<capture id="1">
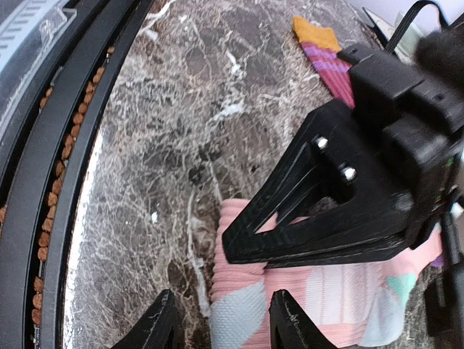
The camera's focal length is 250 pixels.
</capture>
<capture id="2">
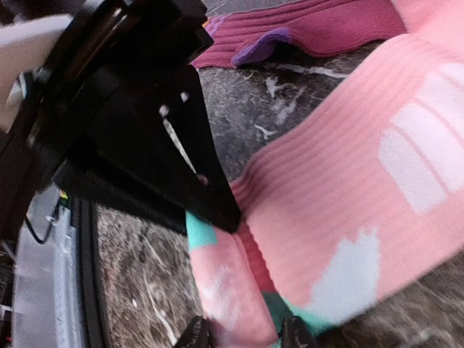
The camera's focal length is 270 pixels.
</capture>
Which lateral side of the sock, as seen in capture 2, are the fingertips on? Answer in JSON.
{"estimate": "left"}
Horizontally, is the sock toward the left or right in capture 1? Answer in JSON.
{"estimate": "right"}
